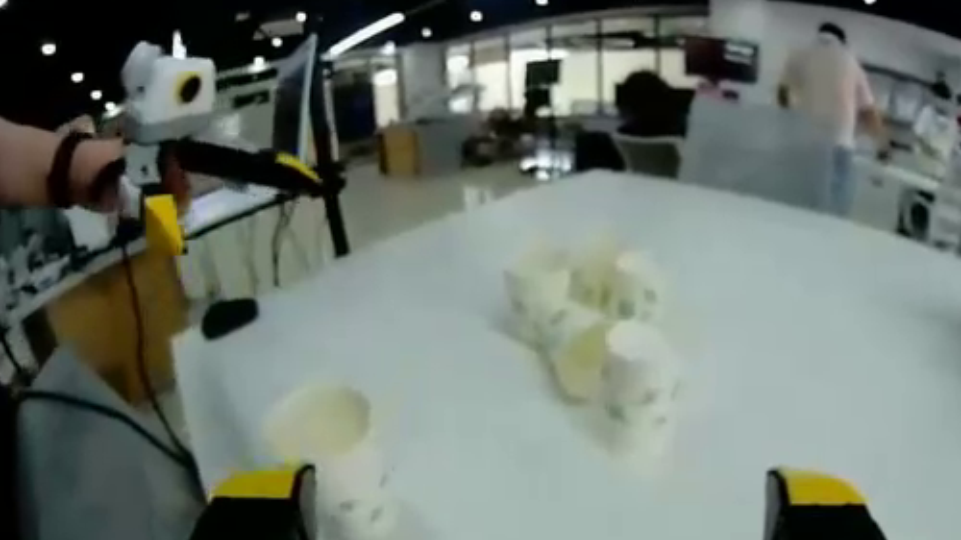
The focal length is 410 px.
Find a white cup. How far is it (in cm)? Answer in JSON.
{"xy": [637, 287], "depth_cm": 37.4}
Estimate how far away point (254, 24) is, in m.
3.457
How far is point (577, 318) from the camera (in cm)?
34.3
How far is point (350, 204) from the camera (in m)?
4.246
